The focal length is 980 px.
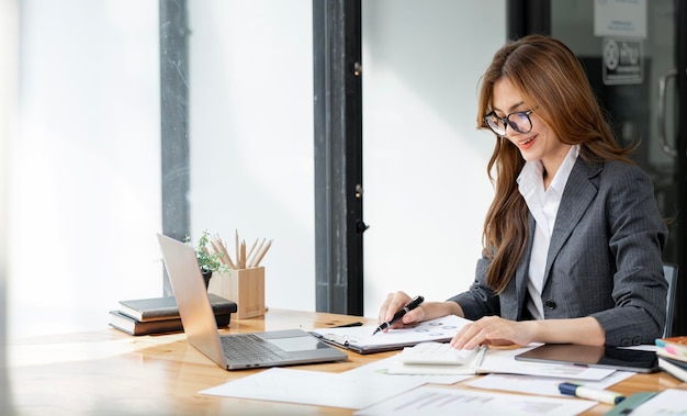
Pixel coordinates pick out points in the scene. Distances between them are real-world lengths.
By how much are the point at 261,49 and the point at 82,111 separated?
801 millimetres

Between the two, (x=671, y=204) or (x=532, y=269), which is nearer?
(x=532, y=269)

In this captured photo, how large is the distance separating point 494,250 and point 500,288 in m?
0.12

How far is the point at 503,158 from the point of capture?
8.71 ft

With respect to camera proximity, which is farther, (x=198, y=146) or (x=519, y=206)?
(x=198, y=146)

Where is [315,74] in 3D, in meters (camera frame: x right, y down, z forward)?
(-0.10, -0.50, 3.68)

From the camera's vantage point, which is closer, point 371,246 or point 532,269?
point 532,269

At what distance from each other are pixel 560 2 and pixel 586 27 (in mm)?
165

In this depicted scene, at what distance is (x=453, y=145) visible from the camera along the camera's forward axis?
4.31 m

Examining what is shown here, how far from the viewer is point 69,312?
289 cm

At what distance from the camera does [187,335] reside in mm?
2314

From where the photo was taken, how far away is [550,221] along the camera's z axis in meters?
2.51

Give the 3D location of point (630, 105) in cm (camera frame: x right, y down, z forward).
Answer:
(128, -45, 438)

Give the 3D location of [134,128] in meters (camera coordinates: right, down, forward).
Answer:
(-0.65, -0.24, 3.04)

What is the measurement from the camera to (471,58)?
432cm

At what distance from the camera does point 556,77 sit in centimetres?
239

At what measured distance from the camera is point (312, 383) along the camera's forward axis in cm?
181

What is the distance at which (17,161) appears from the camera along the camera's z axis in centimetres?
271

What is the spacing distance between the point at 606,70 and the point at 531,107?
2148 millimetres

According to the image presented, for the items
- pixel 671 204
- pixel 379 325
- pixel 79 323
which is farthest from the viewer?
pixel 671 204

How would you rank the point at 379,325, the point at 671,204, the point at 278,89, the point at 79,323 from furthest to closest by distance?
the point at 671,204
the point at 278,89
the point at 79,323
the point at 379,325

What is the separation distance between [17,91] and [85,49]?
278 mm

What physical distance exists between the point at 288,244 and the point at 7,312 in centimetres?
119
